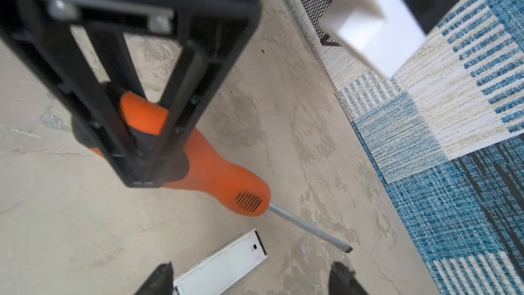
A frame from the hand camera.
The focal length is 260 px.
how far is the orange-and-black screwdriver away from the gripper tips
4.6 centimeters
